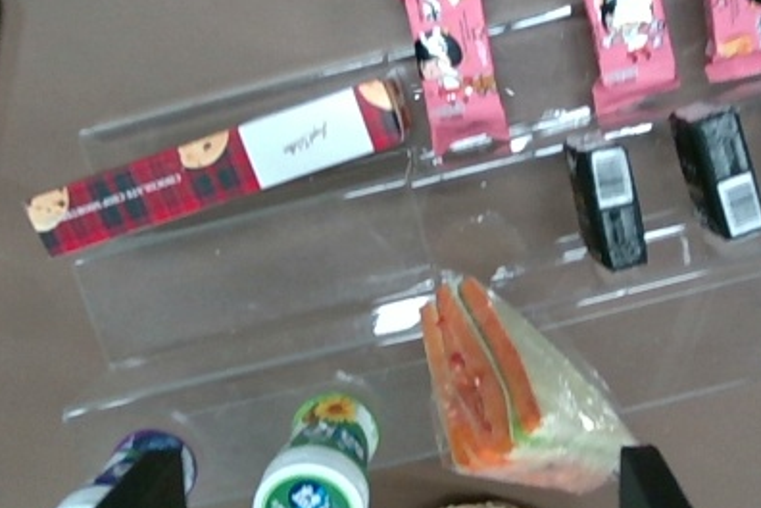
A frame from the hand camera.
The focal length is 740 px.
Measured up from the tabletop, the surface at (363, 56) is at 0.000m.
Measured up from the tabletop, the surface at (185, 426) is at 0.148m.
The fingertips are 0.412m off the tabletop.
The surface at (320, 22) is 0.000m above the tabletop.
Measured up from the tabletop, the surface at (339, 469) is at 0.228m.
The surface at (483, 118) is 0.063m above the tabletop.
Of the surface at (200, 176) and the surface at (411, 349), the surface at (200, 176) is lower.
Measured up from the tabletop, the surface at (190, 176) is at 0.112m.
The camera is 0.555m above the tabletop.
